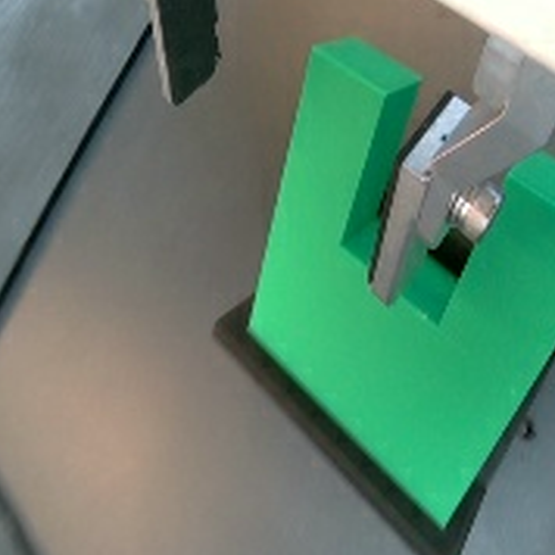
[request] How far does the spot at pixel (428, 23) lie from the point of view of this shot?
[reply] 0.256 metres
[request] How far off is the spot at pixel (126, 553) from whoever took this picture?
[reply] 0.253 metres
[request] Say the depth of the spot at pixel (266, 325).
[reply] 0.215 metres
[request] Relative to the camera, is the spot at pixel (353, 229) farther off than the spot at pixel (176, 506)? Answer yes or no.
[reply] No
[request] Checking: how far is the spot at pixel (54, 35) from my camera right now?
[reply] 0.289 metres
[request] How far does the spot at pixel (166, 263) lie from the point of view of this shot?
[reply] 0.277 metres
